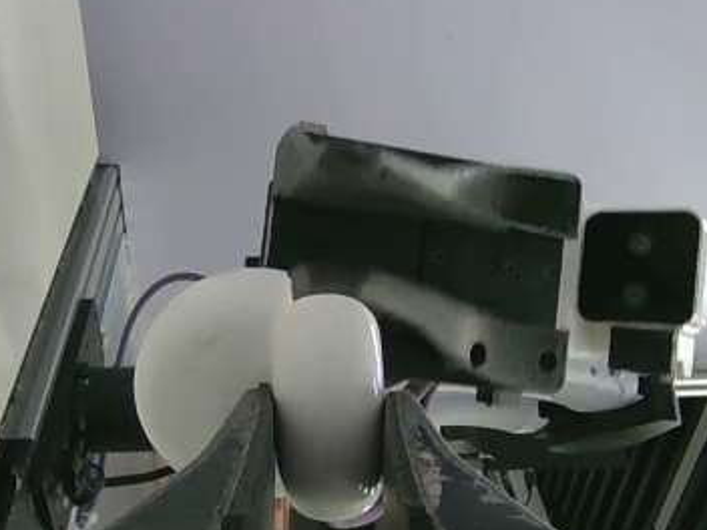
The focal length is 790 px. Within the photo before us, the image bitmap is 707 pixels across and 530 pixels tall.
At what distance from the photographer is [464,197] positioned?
220 mm

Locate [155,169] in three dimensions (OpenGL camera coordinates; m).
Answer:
(-0.202, 0.097, -0.801)

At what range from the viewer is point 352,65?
76.3cm

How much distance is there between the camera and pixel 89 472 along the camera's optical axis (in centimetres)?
54.2

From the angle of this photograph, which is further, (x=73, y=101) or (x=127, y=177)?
(x=127, y=177)

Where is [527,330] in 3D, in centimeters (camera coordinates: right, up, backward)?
(5.5, -2.1, -25.1)

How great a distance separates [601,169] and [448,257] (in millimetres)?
656

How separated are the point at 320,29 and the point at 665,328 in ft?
1.792

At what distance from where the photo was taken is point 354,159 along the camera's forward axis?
0.183m

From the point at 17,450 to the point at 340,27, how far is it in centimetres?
48.3

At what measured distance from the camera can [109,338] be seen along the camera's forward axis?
2.323ft

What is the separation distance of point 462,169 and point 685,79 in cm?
68.5

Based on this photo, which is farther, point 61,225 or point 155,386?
point 61,225

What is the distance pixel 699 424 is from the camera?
10.357ft

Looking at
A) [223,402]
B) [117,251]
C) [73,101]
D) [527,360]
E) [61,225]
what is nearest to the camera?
[223,402]

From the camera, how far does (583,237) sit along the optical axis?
0.289m

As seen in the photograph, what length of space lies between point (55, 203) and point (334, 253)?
0.375 metres

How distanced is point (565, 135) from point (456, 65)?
147mm

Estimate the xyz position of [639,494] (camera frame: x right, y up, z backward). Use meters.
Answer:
(1.341, -1.079, -3.641)

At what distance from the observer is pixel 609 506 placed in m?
3.879

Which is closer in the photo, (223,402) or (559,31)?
(223,402)

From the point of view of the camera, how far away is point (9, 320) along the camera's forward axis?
0.443 m

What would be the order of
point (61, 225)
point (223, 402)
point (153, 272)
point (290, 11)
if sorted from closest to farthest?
point (223, 402) < point (61, 225) < point (290, 11) < point (153, 272)
